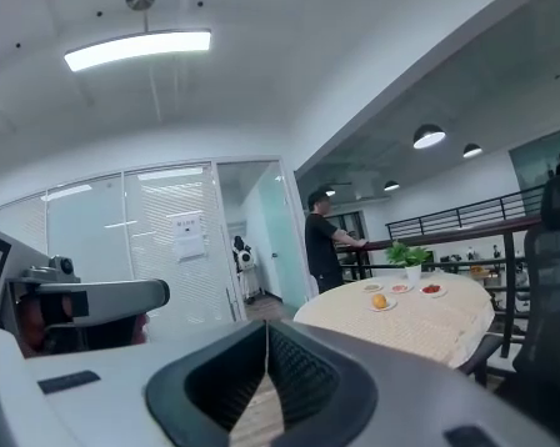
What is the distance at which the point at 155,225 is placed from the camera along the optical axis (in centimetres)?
185.2

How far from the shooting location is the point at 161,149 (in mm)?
2029

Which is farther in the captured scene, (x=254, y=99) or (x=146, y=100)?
(x=254, y=99)

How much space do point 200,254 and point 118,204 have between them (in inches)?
45.13

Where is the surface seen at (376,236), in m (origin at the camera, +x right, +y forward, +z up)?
(4.228, 7.741, -0.552)

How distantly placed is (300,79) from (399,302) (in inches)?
104.09

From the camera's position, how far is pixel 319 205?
6.602 feet

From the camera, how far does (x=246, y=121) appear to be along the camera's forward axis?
254.5 cm

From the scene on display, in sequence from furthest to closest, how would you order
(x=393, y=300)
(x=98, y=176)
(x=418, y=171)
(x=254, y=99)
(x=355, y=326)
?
(x=418, y=171), (x=254, y=99), (x=98, y=176), (x=393, y=300), (x=355, y=326)

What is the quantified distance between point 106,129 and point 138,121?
0.45m

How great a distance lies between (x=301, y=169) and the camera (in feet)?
8.70

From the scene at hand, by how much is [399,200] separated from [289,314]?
637.3 cm

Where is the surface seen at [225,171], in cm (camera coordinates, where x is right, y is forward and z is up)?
(-76.1, 253.3, 73.9)

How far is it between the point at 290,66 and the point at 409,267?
2.77 meters

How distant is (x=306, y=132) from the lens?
2293 millimetres

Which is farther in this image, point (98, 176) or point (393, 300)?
point (98, 176)

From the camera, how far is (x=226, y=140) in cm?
238.1

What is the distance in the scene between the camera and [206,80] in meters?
2.21

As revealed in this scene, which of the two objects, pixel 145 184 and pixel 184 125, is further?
pixel 184 125

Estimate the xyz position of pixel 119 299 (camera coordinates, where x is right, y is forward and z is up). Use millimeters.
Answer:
(-123, 109, -58)

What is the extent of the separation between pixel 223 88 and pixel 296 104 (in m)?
1.16

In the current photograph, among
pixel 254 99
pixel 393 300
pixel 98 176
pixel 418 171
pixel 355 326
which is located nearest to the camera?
pixel 355 326

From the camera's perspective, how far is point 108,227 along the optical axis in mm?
1627
